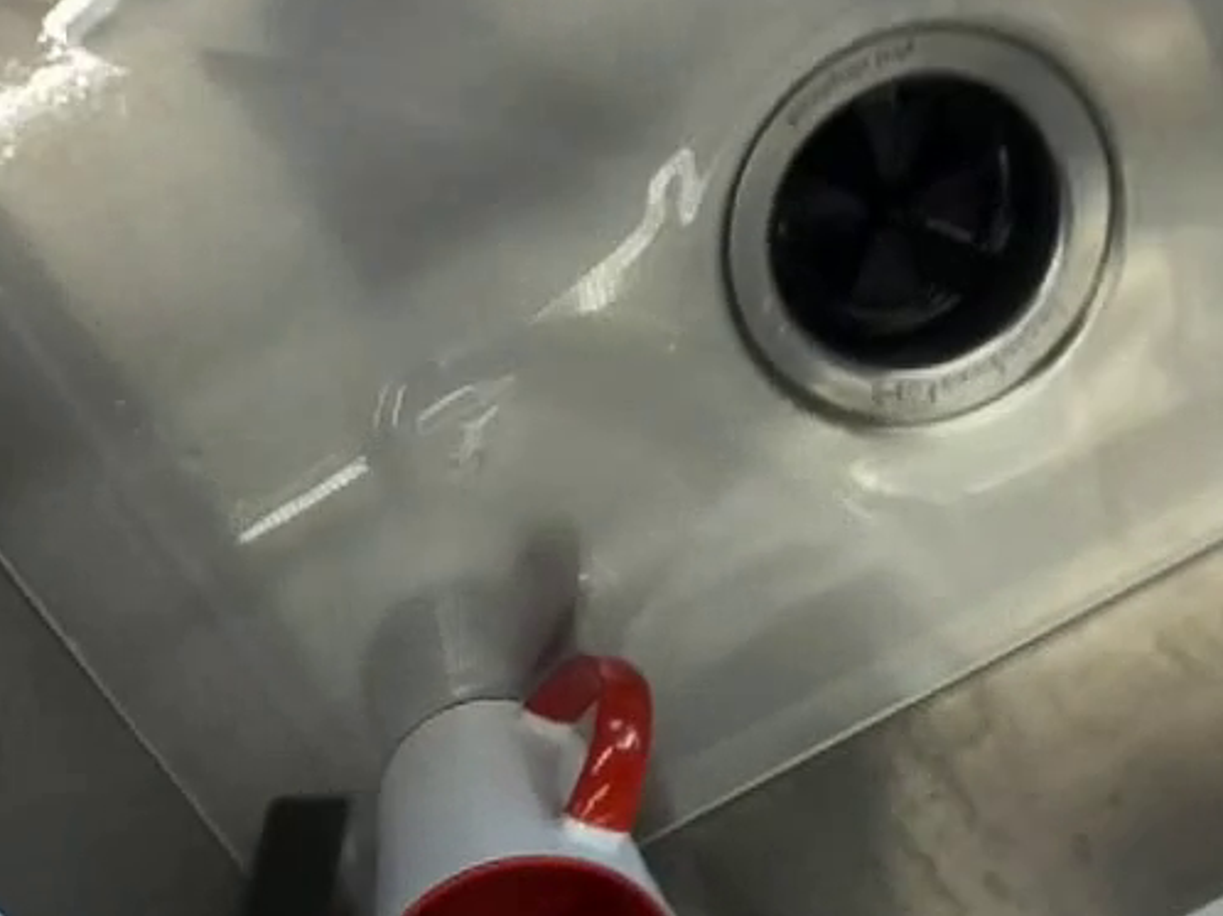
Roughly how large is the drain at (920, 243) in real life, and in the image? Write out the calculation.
Actual span ≈ 11.4 cm
Endpoints: (920, 30), (920, 421)
Span in pixels = 421 − 30 = 391 px
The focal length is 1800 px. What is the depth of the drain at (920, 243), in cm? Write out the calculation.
Distance = focal length × actual span / span in pixels = 1800 × 11.4 / 391 = 52.5 cm
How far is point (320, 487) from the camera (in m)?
0.542
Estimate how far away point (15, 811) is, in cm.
46.0
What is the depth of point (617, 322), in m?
0.531
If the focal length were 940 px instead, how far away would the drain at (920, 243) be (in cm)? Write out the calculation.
Distance = focal length × actual span / span in pixels = 940 × 11.4 / 391 = 27.4 cm
